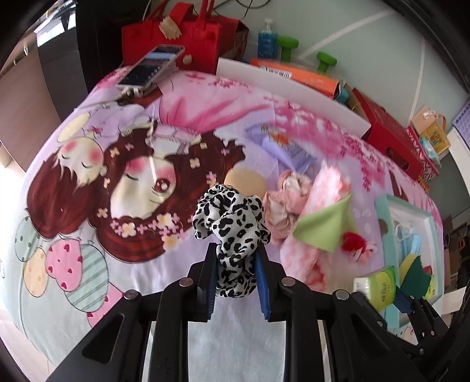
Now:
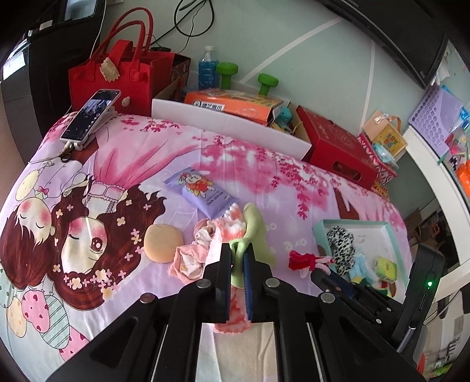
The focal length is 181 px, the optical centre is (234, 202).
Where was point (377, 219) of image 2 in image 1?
[422, 210]
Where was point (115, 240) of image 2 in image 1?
[187, 183]
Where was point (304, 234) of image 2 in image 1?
[368, 206]
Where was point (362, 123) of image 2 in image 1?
[410, 115]
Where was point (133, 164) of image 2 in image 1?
[205, 112]
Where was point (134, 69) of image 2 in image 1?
[199, 28]
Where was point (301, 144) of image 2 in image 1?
[362, 123]
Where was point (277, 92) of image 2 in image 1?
[334, 72]
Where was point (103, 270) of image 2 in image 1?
[168, 215]
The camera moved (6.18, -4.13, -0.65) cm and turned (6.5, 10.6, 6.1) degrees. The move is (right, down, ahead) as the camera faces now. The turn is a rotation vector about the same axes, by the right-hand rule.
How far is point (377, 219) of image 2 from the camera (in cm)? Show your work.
In image 1: (422, 210)
Lens distortion: too large to triangulate
Depth ≈ 39.8 cm
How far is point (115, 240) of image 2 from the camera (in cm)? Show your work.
In image 1: (187, 183)
Lens distortion: too large to triangulate
Depth ≈ 18.9 cm
